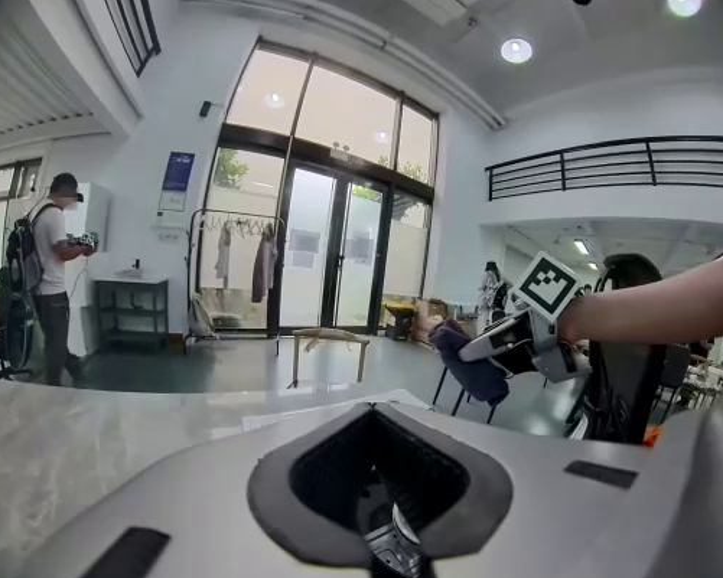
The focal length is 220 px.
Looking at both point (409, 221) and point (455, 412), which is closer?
point (455, 412)

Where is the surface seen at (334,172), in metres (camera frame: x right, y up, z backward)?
(-0.389, 1.635, -2.867)

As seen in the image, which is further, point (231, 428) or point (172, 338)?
point (172, 338)

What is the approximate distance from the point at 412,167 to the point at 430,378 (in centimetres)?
330.6

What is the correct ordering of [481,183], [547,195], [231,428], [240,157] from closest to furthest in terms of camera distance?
[231,428] < [240,157] < [547,195] < [481,183]

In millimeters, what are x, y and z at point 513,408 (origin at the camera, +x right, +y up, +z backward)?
(1377, -1086, -1580)

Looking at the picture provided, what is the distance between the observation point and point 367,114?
296.5 centimetres

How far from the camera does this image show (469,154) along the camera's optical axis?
141.90 inches

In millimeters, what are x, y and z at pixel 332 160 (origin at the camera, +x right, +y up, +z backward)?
(-405, 1773, -2788)

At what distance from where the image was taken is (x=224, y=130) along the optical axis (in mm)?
2134

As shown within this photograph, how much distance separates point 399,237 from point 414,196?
2.583ft

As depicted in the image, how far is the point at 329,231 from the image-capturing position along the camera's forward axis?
2.96 meters

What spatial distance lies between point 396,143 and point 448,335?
12.576ft

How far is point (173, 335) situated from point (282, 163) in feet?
7.99

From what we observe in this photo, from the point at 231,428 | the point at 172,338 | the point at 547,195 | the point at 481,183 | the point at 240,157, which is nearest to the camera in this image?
the point at 231,428

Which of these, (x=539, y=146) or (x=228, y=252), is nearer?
(x=228, y=252)

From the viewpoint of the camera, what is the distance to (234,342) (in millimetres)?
2393

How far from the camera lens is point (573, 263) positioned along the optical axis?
427.0cm

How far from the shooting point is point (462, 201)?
362.9cm

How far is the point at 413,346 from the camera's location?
3068 millimetres

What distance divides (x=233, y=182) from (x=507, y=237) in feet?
17.40

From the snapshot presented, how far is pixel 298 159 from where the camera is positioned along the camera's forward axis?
8.610ft

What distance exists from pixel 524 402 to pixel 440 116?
15.941ft
